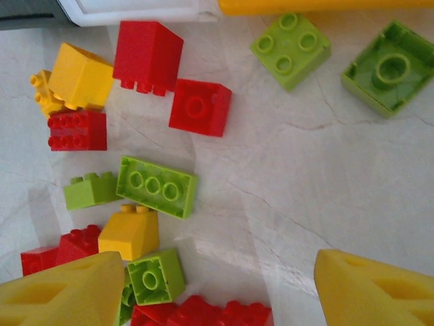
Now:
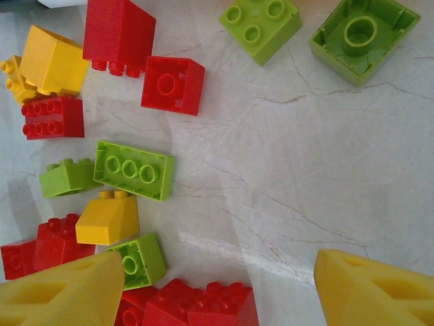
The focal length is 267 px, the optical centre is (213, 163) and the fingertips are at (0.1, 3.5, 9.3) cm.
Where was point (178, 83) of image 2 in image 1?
[206, 107]
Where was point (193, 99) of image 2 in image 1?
[220, 121]
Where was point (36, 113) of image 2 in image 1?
[62, 126]
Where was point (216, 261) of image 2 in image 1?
[236, 280]
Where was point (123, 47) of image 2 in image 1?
[153, 69]
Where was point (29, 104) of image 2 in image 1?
[55, 117]
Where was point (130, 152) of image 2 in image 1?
[154, 169]
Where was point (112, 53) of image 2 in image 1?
[142, 74]
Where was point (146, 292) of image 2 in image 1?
[166, 308]
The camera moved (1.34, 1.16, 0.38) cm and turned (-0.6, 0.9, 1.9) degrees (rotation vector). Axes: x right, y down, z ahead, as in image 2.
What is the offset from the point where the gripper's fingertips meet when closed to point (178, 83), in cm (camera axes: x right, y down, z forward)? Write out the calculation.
Same point in image 1: (206, 107)
Lens distortion: small
Corrected for the turn = (206, 107) rotated by (0.6, -0.9, -1.9) degrees = (200, 104)
Disparity in x = 200 − 178 = 22 px
Pixels from centre = 200 − 213 = -13 px
Depth = (focal length × move right − pixels from centre × move ahead) / disparity = (267 × 1.34 − (-13) × 0.38) / 22 = (357.78 − (-4.94)) / 22 = 362.72 / 22 = 16.5 cm
Right of the camera = (x − centre x) × depth / focal length = (178 − 213) × 16.5 / 267 = -2.2 cm
Down from the camera = (y − centre y) × depth / focal length = (83 − 163) × 16.5 / 267 = -4.9 cm
Offset = (right, down, depth) − fingertips = (-2.2, -4.9, 16.5) − (0.1, 3.5, 9.3) = (-2.3, -8.4, 7.2) cm
Would the fingertips close on that exact spot? no
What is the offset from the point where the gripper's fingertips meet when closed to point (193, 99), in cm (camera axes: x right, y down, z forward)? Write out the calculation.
Same point in image 1: (220, 121)
Lens distortion: small
Corrected for the turn = (220, 121) rotated by (0.6, -0.9, -1.9) degrees = (214, 118)
Disparity in x = 214 − 193 = 21 px
Pixels from centre = 214 − 213 = 1 px
Depth = (focal length × move right − pixels from centre × move ahead) / disparity = (267 × 1.34 − 1 × 0.38) / 21 = (357.78 − 0.38) / 21 = 357.4 / 21 = 17.0 cm
Right of the camera = (x − centre x) × depth / focal length = (193 − 213) × 17.0 / 267 = -1.3 cm
Down from the camera = (y − centre y) × depth / focal length = (99 − 163) × 17.0 / 267 = -4.1 cm
Offset = (right, down, depth) − fingertips = (-1.3, -4.1, 17.0) − (0.1, 3.5, 9.3) = (-1.4, -7.6, 7.7) cm
Would the fingertips close on that exact spot? no
